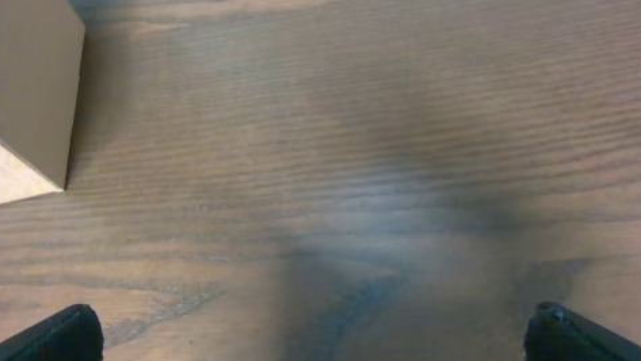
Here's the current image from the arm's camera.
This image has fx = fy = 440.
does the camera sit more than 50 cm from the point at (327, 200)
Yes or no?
no
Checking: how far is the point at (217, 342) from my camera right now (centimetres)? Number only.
18.5
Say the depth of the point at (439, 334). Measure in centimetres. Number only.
17.8
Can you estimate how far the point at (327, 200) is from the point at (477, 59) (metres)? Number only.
0.120
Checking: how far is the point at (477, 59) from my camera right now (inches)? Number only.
9.7
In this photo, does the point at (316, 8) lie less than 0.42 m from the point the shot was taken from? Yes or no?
yes
